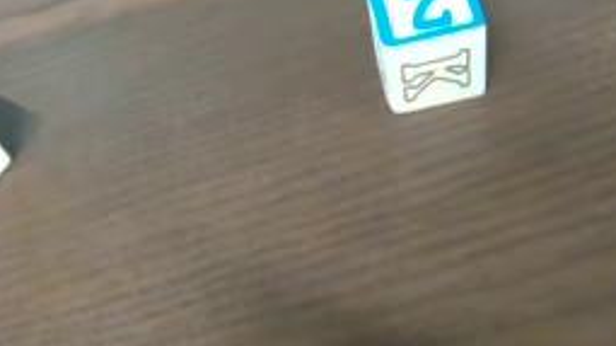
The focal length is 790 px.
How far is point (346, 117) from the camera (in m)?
0.25
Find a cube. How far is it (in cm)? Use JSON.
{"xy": [426, 13], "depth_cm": 22.2}
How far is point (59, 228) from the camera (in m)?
0.25
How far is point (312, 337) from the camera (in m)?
0.21
